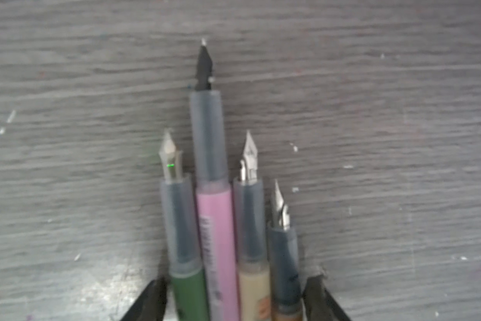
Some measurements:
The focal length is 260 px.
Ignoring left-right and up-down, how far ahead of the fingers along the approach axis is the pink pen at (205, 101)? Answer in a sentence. Along the gripper's pointing direction, the pink pen at (205, 101) lies ahead of the fingertips by 0.014 m.
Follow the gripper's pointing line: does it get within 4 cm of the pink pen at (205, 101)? No
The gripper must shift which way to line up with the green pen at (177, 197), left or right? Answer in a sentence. The green pen at (177, 197) is positioned to the gripper's left.
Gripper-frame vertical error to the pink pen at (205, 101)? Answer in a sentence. The up/down offset of the pink pen at (205, 101) from the tool axis, in the gripper's own frame, is 0.063 m up.
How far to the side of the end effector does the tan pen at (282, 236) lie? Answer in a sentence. The lateral shift required before the jaws line up with the tan pen at (282, 236) is 0.016 m right.
